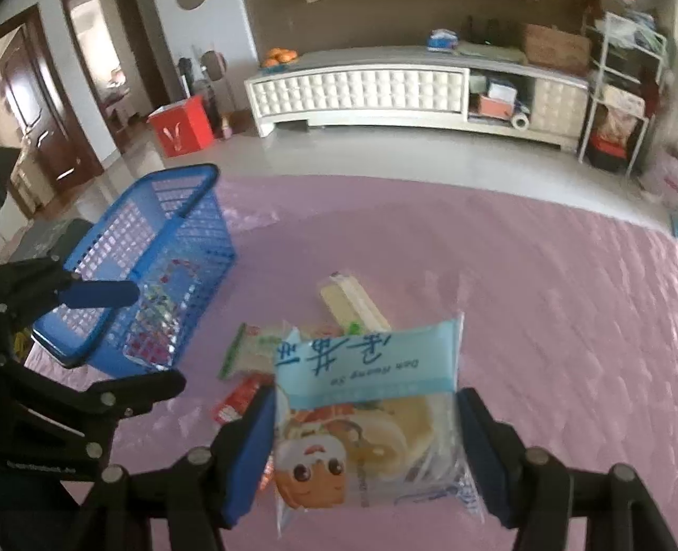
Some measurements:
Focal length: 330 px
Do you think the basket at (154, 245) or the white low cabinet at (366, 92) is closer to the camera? the basket
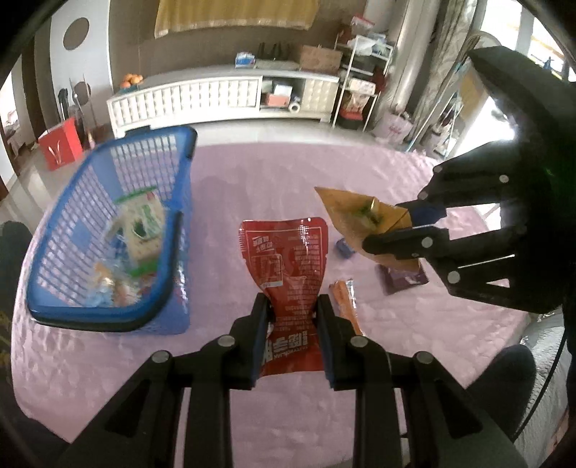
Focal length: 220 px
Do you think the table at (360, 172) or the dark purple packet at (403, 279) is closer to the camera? the dark purple packet
